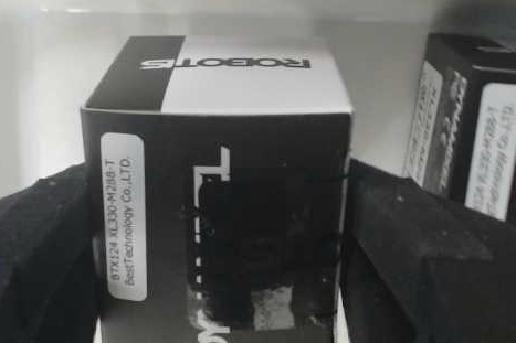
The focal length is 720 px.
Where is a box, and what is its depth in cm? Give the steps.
Location: (218, 136)
Endpoints: (93, 207), (343, 207)
Size in pixels = 343 - 93 = 250 px
True size ≈ 4.4 cm
Distance from the camera = focal length · true size / size in pixels = 720 · 4.4 / 250 = 12.7 cm
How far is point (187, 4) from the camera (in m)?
0.187
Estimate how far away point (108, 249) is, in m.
0.134
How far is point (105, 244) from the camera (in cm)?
13.4
